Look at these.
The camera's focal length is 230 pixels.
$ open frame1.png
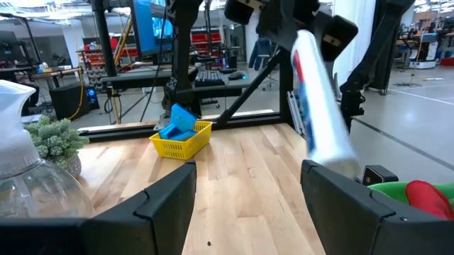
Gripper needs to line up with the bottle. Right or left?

left

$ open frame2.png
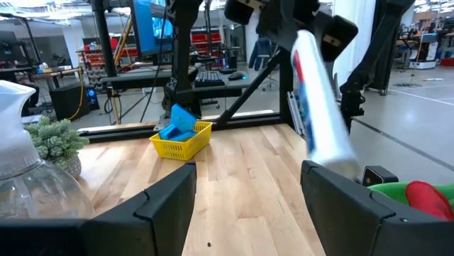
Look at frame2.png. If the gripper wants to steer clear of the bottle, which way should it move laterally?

right

